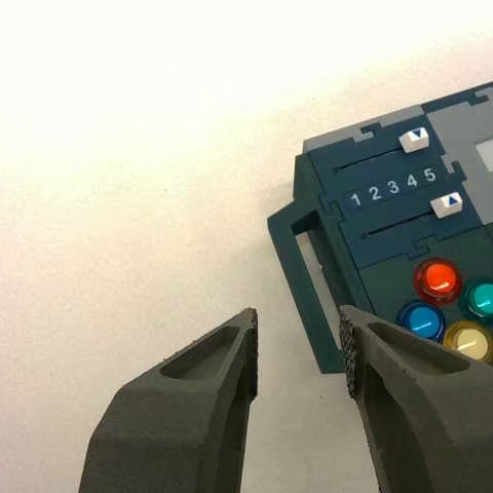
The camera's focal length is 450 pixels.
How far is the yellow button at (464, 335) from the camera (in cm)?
27.6
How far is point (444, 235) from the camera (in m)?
0.318
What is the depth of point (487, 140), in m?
0.342
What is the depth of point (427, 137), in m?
0.327
